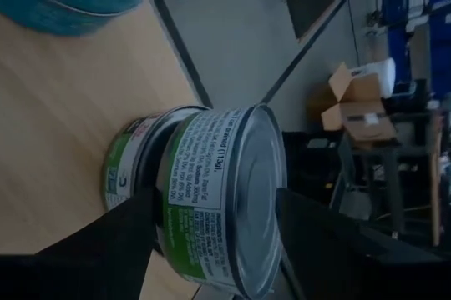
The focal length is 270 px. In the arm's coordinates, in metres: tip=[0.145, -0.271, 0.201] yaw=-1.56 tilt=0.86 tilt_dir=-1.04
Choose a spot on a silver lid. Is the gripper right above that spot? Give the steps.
Silver lid: pixel (258, 177)
Where the gripper would land: (215, 197)
Gap right in the image ~ 0.019 m
Gap up in the image ~ 0.007 m
Image right, in the arm's axes = (cos(yaw), sin(yaw)) = (cos(-1.56), sin(-1.56)) = (0.011, -1.000)
Image up, in the arm's axes = (-sin(yaw), cos(yaw)) = (1.000, 0.011)
Move = gap right * image right + gap up * image up = 0.019 * (0.011, -1.000) + 0.007 * (1.000, 0.011) = (0.007, -0.019) m
Goal = tip + move = (0.145, -0.271) + (0.007, -0.019) = (0.152, -0.290) m
Length of the move = sqrt(0.007**2 + (-0.019)**2) = 0.02025 m
Lined up (within 0.02 m)? 0.02025 >= 0.02, so no
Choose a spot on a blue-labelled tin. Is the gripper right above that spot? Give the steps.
Blue-labelled tin: pixel (47, 16)
Where the gripper would land: (215, 197)
Gap right in the image ~ -0.050 m
Gap up in the image ~ 0.072 m
Image right, in the arm's axes = (cos(yaw), sin(yaw)) = (cos(-1.56), sin(-1.56)) = (0.011, -1.000)
Image up, in the arm's axes = (-sin(yaw), cos(yaw)) = (1.000, 0.011)
Move = gap right * image right + gap up * image up = -0.050 * (0.011, -1.000) + 0.072 * (1.000, 0.011) = (0.071, 0.051) m
Goal = tip + move = (0.145, -0.271) + (0.071, 0.051) = (0.216, -0.220) m
Length of the move = sqrt(0.071**2 + 0.051**2) = 0.087 m
Lined up (within 0.02 m)? 0.087 >= 0.02, so no
